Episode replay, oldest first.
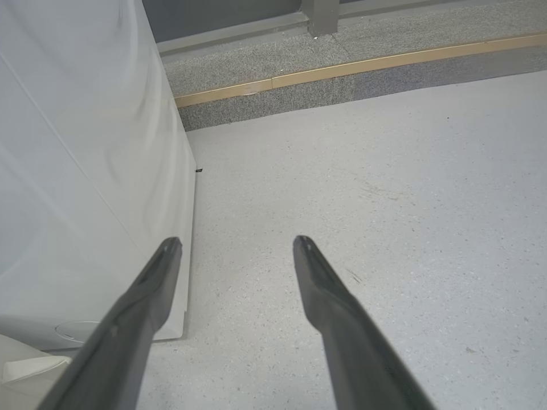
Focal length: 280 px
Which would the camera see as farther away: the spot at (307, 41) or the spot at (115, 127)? the spot at (307, 41)
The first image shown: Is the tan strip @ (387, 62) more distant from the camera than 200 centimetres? no
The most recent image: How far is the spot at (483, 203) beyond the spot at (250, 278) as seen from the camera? about 7.8 centimetres
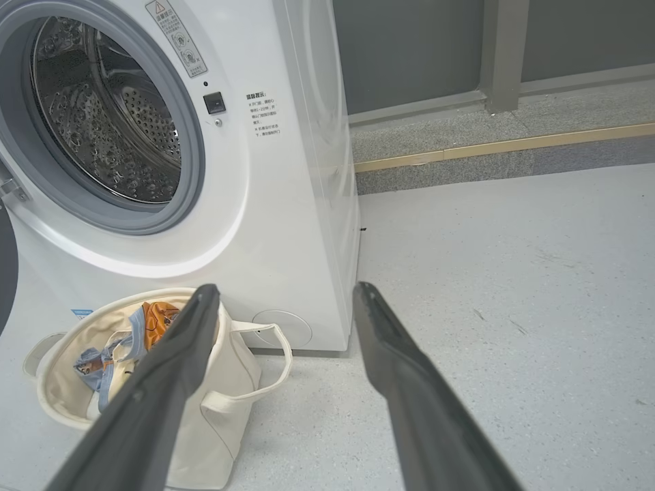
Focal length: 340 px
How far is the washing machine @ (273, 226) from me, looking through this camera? about 46.6 centimetres
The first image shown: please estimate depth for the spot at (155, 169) about 40.7 centimetres
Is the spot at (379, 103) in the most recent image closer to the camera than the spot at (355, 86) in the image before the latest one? no
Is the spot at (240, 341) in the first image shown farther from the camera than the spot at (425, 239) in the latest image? no
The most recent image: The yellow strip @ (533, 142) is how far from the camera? about 98.2 centimetres
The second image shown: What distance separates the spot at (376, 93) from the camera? about 123.1 centimetres
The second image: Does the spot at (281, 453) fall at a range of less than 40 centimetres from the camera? no
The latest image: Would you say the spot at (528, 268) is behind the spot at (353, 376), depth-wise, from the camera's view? yes
